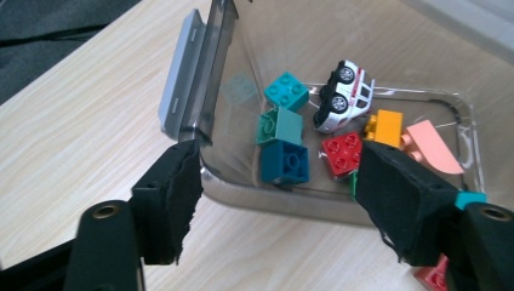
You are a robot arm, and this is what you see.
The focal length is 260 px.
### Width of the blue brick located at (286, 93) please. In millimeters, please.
34 mm.

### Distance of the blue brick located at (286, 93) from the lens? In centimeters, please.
25.2 cm.

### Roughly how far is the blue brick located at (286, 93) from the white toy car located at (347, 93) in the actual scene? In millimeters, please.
58 mm.

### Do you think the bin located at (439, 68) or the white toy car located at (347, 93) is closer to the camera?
The white toy car.

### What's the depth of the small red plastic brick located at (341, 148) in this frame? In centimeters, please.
22.7 cm.

